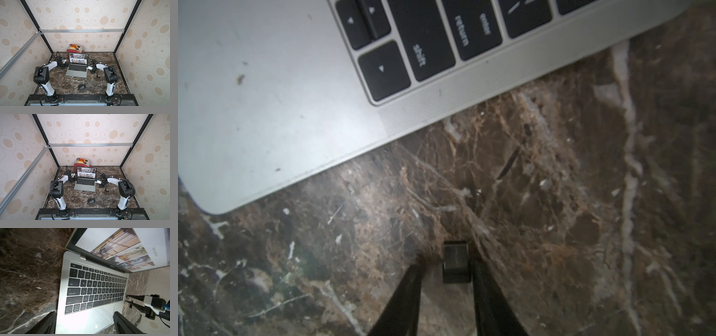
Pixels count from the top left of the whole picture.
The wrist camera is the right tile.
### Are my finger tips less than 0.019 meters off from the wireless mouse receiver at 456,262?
yes

